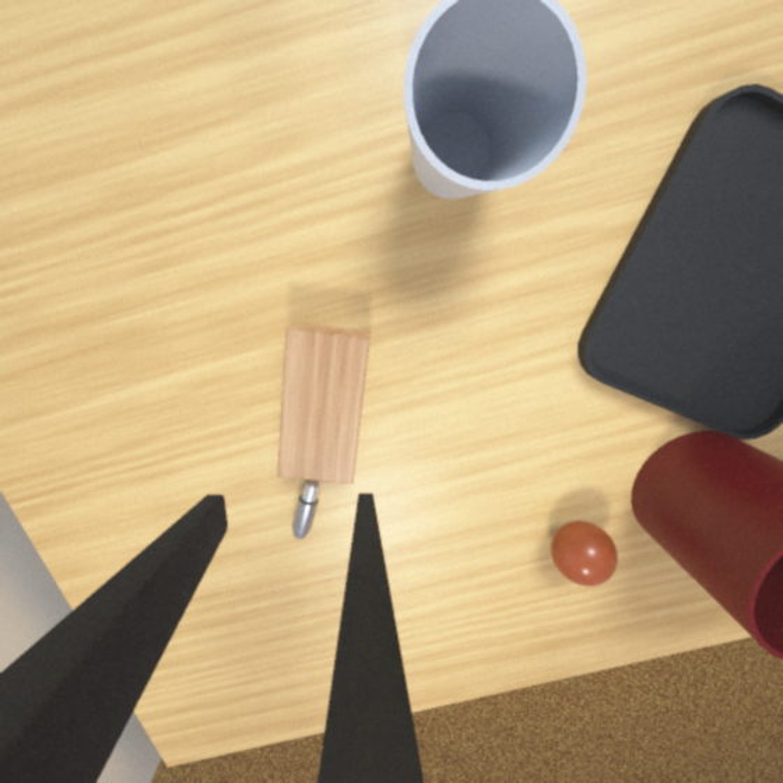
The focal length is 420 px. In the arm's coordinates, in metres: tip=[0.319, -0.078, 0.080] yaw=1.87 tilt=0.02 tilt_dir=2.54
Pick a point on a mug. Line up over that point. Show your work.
Mug: at (720, 523)
Where the gripper would land: (335, 390)
Gap right in the picture ≈ 0.211 m
Gap up in the picture ≈ -0.065 m
Picture right, in the arm's axes = (cos(yaw), sin(yaw)) = (cos(1.87), sin(1.87)) = (-0.295, 0.956)
Picture up, in the arm's axes = (-sin(yaw), cos(yaw)) = (-0.956, -0.295)
Move = gap right × picture right + gap up × picture up = 0.211 × (-0.295, 0.956) + (-0.065) × (-0.956, -0.295) = (0.000, 0.221) m
New position = tip + move = (0.319, -0.078) + (0.000, 0.221) = (0.319, 0.143) m
Distance to move = √(0.000² + 0.221²) = 0.221 m
Lined up already (within 0.02 m)? 0.221 ≥ 0.02, so no
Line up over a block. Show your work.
Block: at (322, 401)
Where the gripper would land: (335, 390)
Gap right in the picture ≈ -0.007 m
Gap up in the picture ≈ -0.007 m
Picture right, in the arm's axes = (cos(yaw), sin(yaw)) = (cos(1.87), sin(1.87)) = (-0.295, 0.956)
Picture up, in the arm's axes = (-sin(yaw), cos(yaw)) = (-0.956, -0.295)
Move = gap right × picture right + gap up × picture up = -0.007 × (-0.295, 0.956) + (-0.007) × (-0.956, -0.295) = (0.009, -0.005) m
New position = tip + move = (0.319, -0.078) + (0.009, -0.005) = (0.328, -0.083) m
Distance to move = √(0.009² + (-0.005)²) = 0.010 m
Lined up already (within 0.02 m)? 0.010 < 0.02, so yes
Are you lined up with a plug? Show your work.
Plug: at (305, 509)
Where the gripper would land: (335, 390)
Gap right in the picture ≈ -0.025 m
Gap up in the picture ≈ -0.089 m
Picture right, in the arm's axes = (cos(yaw), sin(yaw)) = (cos(1.87), sin(1.87)) = (-0.295, 0.956)
Picture up, in the arm's axes = (-sin(yaw), cos(yaw)) = (-0.956, -0.295)
Move = gap right × picture right + gap up × picture up = -0.025 × (-0.295, 0.956) + (-0.089) × (-0.956, -0.295) = (0.092, 0.002) m
New position = tip + move = (0.319, -0.078) + (0.092, 0.002) = (0.411, -0.076) m
Distance to move = √(0.092² + 0.002²) = 0.092 m
Lined up (within 0.02 m)? 0.092 ≥ 0.02, so no
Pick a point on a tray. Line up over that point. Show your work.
Tray: at (705, 277)
Where the gripper would land: (335, 390)
Gap right in the picture ≈ 0.228 m
Gap up in the picture ≈ 0.063 m
Picture right, in the arm's axes = (cos(yaw), sin(yaw)) = (cos(1.87), sin(1.87)) = (-0.295, 0.956)
Picture up, in the arm's axes = (-sin(yaw), cos(yaw)) = (-0.956, -0.295)
Move = gap right × picture right + gap up × picture up = 0.228 × (-0.295, 0.956) + 0.063 × (-0.956, -0.295) = (-0.127, 0.199) m
New position = tip + move = (0.319, -0.078) + (-0.127, 0.199) = (0.192, 0.121) m
Distance to move = √((-0.127)² + 0.199²) = 0.236 m
Lined up already (within 0.02 m)? 0.236 ≥ 0.02, so no
